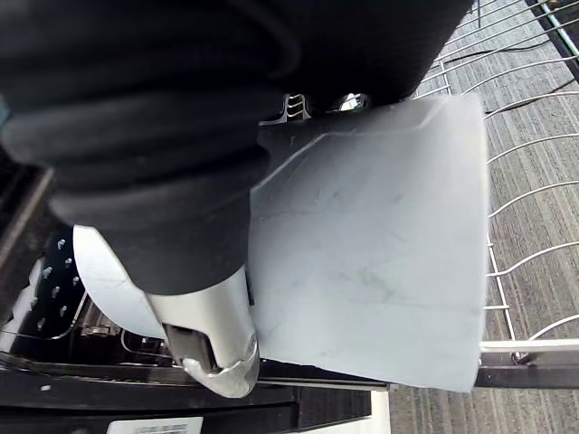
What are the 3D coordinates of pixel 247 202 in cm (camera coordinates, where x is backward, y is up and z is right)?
(-6.3, 0.6, -0.8)

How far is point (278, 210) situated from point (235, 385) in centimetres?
5.5

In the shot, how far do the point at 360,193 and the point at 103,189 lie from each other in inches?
2.30

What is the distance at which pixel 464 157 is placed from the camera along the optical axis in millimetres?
65

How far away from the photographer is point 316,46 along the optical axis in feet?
0.177

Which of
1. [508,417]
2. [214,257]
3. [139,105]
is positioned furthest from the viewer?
[508,417]

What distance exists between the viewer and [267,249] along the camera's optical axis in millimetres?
81

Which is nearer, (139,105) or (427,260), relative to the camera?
(139,105)

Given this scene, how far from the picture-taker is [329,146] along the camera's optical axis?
7.5cm

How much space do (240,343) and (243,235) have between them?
3.3cm

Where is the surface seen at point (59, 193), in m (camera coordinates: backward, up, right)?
(-0.051, 0.007, -0.042)

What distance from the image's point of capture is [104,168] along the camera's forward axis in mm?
49

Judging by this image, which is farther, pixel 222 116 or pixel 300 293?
pixel 300 293

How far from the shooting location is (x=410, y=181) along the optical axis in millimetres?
69

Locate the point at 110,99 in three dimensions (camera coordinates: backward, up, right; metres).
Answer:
(-0.043, 0.020, -0.027)

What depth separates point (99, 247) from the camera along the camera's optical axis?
0.346ft

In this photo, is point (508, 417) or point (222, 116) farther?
point (508, 417)

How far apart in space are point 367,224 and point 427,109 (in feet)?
0.105

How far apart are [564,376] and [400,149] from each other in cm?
12.7

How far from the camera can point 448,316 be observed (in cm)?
6.9

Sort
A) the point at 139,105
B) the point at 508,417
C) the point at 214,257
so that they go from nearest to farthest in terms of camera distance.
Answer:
the point at 139,105
the point at 214,257
the point at 508,417

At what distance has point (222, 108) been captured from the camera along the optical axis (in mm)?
48
